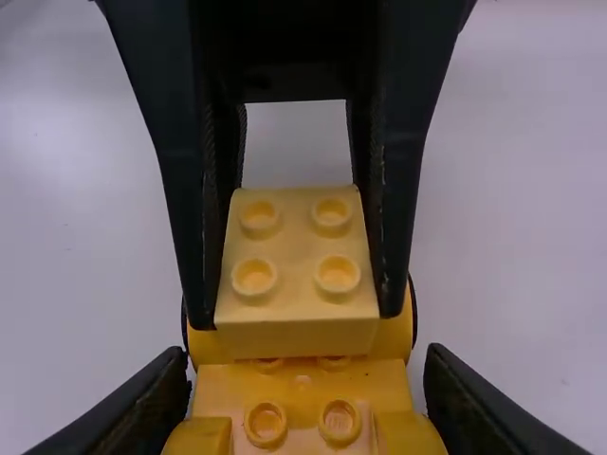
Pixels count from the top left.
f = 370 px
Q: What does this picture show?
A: Two black upright parts sit on either side of a yellow studded toy block, with more yellow studded pieces below it, against a pale surface.
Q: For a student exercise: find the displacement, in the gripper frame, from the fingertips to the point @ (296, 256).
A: The point @ (296, 256) is 0.003m to the left, 0.032m up and 0.002m forward.
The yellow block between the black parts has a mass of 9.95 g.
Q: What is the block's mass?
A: 9.95 g
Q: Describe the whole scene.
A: A yellow block with four round studs on its face sits between two black parts near the middle of the view. Below it are more yellow studded pieces, with dark rounded parts on both sides. The background is a plain, pale greyish surface.
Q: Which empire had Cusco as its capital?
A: The Inca Empire
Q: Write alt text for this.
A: Yellow studded block between two black uprights over a pale surface.
